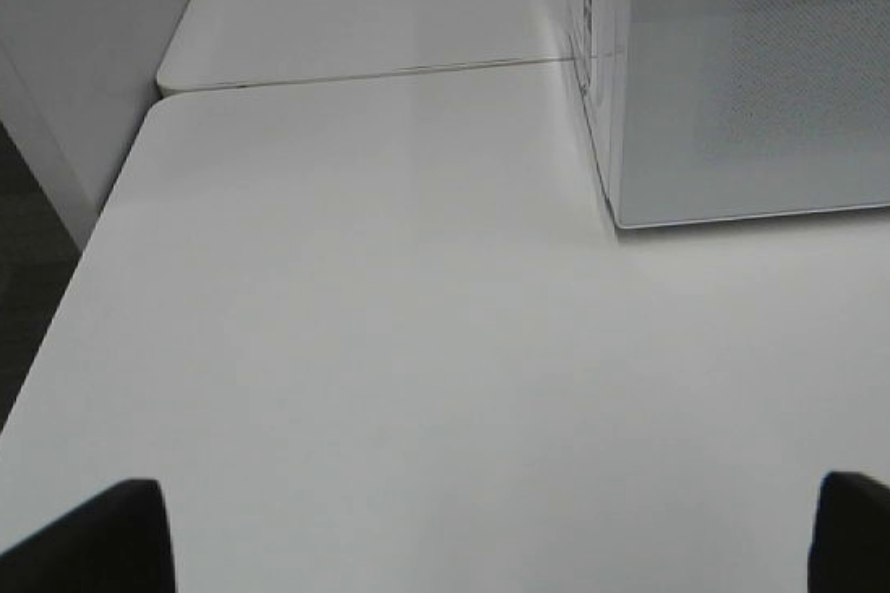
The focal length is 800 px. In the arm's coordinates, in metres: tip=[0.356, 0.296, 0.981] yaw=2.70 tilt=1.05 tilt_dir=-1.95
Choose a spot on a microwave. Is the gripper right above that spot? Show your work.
Microwave: at (749, 93)
Spot straight below the gripper: below the picture
Error right in the picture ≈ 0.130 m
Error up in the picture ≈ 0.330 m
Picture right, in the arm's axes = (cos(yaw), sin(yaw)) = (cos(2.70), sin(2.70)) = (-0.904, 0.427)
Picture up, in the arm's axes = (-sin(yaw), cos(yaw)) = (-0.427, -0.904)
Move = error right × picture right + error up × picture up = 0.130 × (-0.904, 0.427) + 0.330 × (-0.427, -0.904) = (-0.258, -0.243) m
Target = tip + move = (0.356, 0.296) + (-0.258, -0.243) = (0.098, 0.053) m
Distance to move = √((-0.258)² + (-0.243)²) = 0.354 m
Lined up (within 0.02 m)? 0.354 ≥ 0.02, so no
